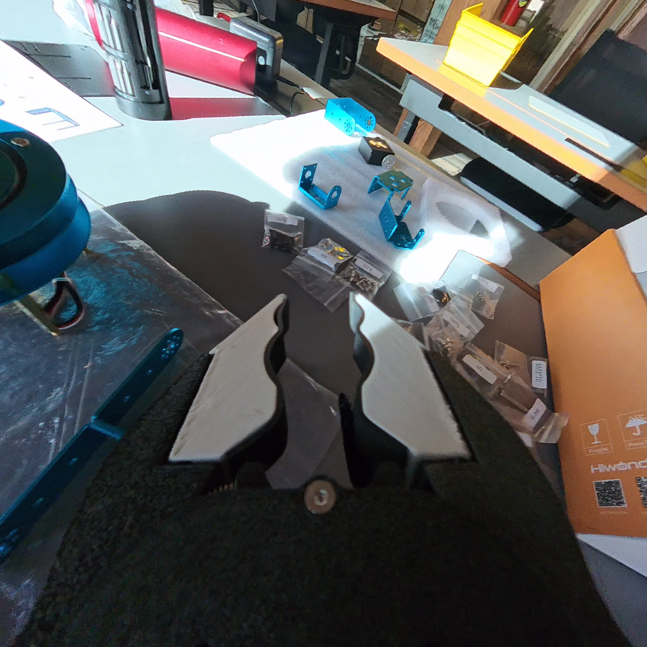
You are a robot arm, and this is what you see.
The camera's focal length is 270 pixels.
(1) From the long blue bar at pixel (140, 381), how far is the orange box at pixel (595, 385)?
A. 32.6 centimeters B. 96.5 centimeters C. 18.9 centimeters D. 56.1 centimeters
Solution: A
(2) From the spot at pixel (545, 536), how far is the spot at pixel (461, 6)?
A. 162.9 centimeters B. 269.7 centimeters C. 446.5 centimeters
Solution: B
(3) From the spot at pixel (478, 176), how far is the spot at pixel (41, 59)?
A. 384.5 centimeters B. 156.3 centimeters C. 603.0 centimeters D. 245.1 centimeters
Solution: B
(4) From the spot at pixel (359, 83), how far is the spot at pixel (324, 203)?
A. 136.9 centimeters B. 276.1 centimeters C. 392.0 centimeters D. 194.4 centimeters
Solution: C
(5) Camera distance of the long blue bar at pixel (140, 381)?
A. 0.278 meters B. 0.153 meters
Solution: B
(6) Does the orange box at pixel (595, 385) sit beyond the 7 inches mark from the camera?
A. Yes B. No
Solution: A
